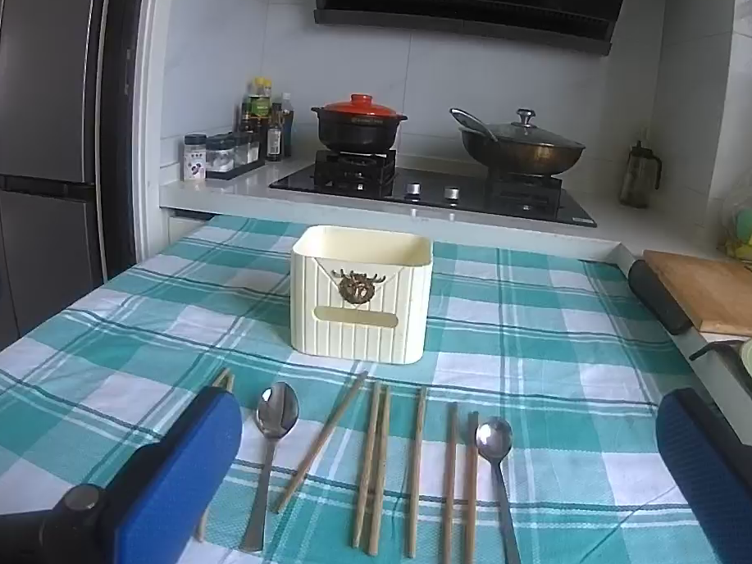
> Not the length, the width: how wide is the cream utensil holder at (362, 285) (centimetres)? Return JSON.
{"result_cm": 15.7}
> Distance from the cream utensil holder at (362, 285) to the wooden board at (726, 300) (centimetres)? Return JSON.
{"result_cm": 53.2}
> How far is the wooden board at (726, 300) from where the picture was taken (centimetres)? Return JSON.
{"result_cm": 67.6}
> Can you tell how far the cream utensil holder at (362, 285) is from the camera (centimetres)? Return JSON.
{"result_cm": 55.2}
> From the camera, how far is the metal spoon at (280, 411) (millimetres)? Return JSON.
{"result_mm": 443}
